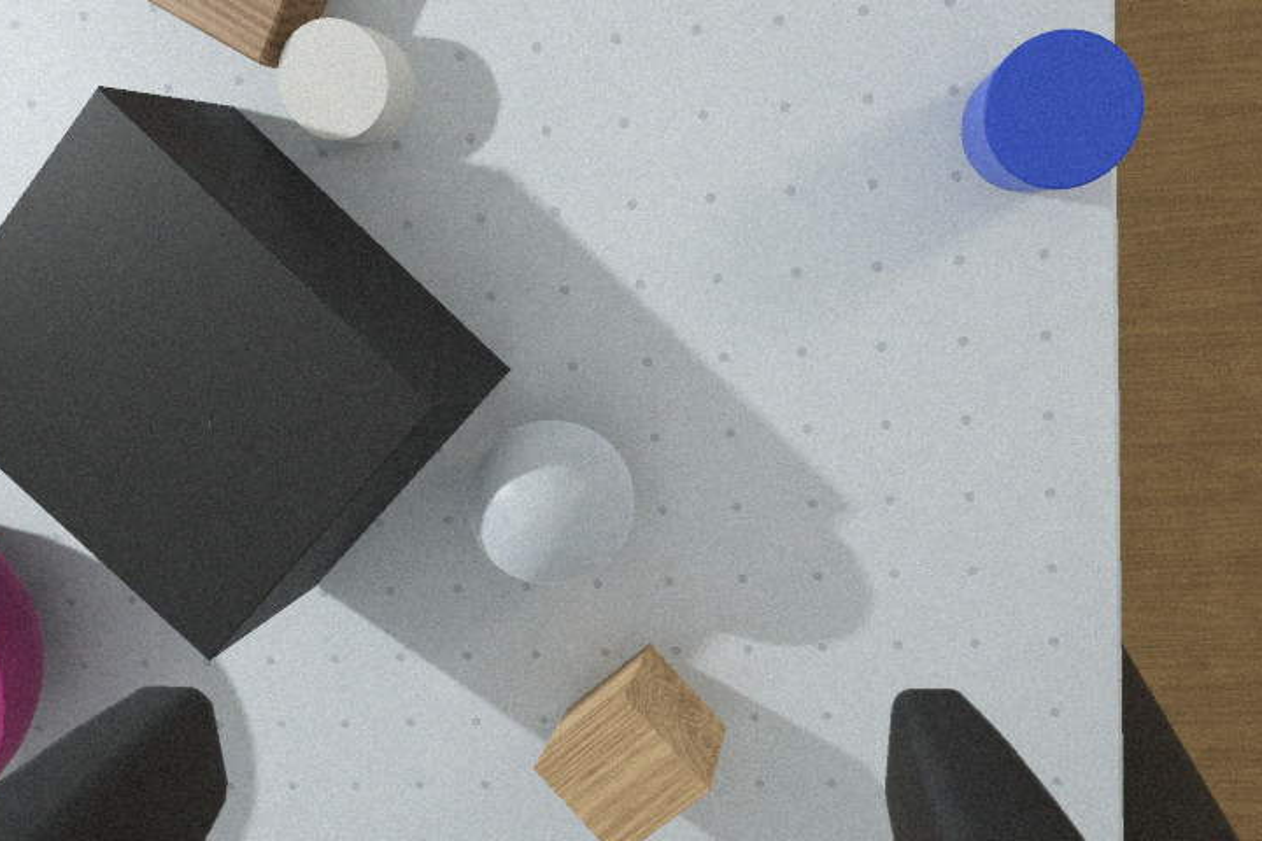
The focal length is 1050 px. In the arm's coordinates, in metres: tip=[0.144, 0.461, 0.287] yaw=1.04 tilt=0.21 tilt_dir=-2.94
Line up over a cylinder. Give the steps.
Cylinder: pixel (1054, 113)
Going straight down, the gripper lands at: (778, 348)
Offset right in the image ~ 0.083 m
Offset up in the image ~ 0.081 m
Image right, in the arm's axes = (cos(yaw), sin(yaw)) = (cos(1.04), sin(1.04)) = (0.506, 0.862)
Image up, in the arm's axes = (-sin(yaw), cos(yaw)) = (-0.862, 0.506)
Move = offset right * image right + offset up * image up = 0.083 * (0.506, 0.862) + 0.081 * (-0.862, 0.506) = (-0.028, 0.113) m
Target = tip + move = (0.144, 0.461) + (-0.028, 0.113) = (0.116, 0.574) m
Distance to move = sqrt((-0.028)**2 + 0.113**2) = 0.116 m
Lined up already (within 0.02 m)? 0.116 >= 0.02, so no
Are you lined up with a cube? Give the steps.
Cube: pixel (633, 750)
Going straight down, the gripper lands at: (778, 348)
Offset right in the image ~ -0.047 m
Offset up in the image ~ -0.145 m
Image right, in the arm's axes = (cos(yaw), sin(yaw)) = (cos(1.04), sin(1.04)) = (0.506, 0.862)
Image up, in the arm's axes = (-sin(yaw), cos(yaw)) = (-0.862, 0.506)
Move = offset right * image right + offset up * image up = -0.047 * (0.506, 0.862) + (-0.145) * (-0.862, 0.506) = (0.101, -0.114) m
Target = tip + move = (0.144, 0.461) + (0.101, -0.114) = (0.245, 0.347) m
Distance to move = sqrt(0.101**2 + (-0.114)**2) = 0.152 m
Lined up (within 0.02 m)? 0.152 >= 0.02, so no
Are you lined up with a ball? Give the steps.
Ball: pixel (551, 501)
Going straight down, the gripper lands at: (778, 348)
Offset right in the image ~ -0.073 m
Offset up in the image ~ -0.047 m
Image right, in the arm's axes = (cos(yaw), sin(yaw)) = (cos(1.04), sin(1.04)) = (0.506, 0.862)
Image up, in the arm's axes = (-sin(yaw), cos(yaw)) = (-0.862, 0.506)
Move = offset right * image right + offset up * image up = -0.073 * (0.506, 0.862) + (-0.047) * (-0.862, 0.506) = (0.004, -0.087) m
Target = tip + move = (0.144, 0.461) + (0.004, -0.087) = (0.148, 0.374) m
Distance to move = sqrt(0.004**2 + (-0.087)**2) = 0.087 m
Lined up (within 0.02 m)? 0.087 >= 0.02, so no
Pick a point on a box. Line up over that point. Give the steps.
Box: pixel (207, 361)
Going straight down, the gripper lands at: (778, 348)
Offset right in the image ~ -0.185 m
Offset up in the image ~ 0.001 m
Image right, in the arm's axes = (cos(yaw), sin(yaw)) = (cos(1.04), sin(1.04)) = (0.506, 0.862)
Image up, in the arm's axes = (-sin(yaw), cos(yaw)) = (-0.862, 0.506)
Move = offset right * image right + offset up * image up = -0.185 * (0.506, 0.862) + 0.001 * (-0.862, 0.506) = (-0.094, -0.159) m
Target = tip + move = (0.144, 0.461) + (-0.094, -0.159) = (0.050, 0.302) m
Distance to move = sqrt((-0.094)**2 + (-0.159)**2) = 0.185 m
Lined up already (within 0.02 m)? 0.185 >= 0.02, so no
